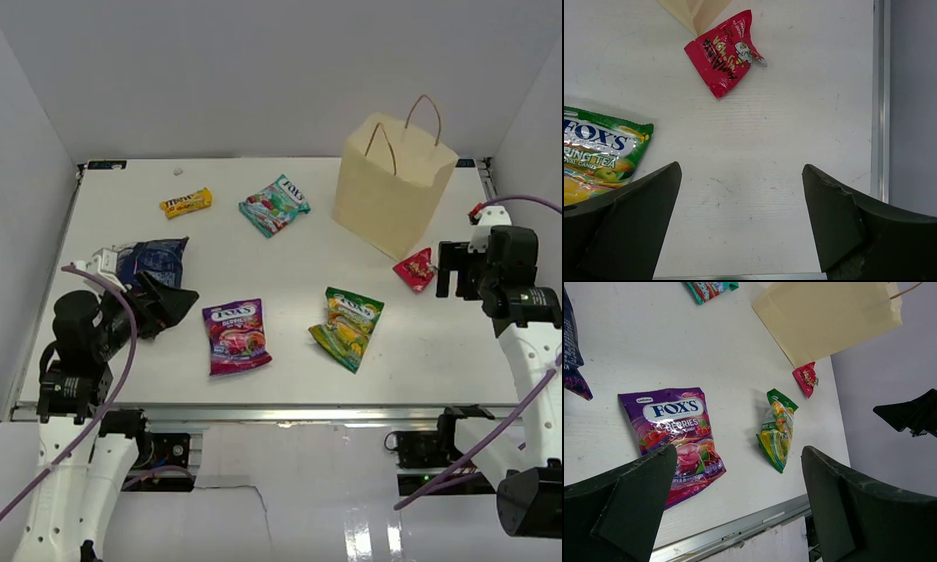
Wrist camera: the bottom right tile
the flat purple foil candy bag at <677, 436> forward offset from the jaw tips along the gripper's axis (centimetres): 12
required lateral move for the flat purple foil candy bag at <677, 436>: left
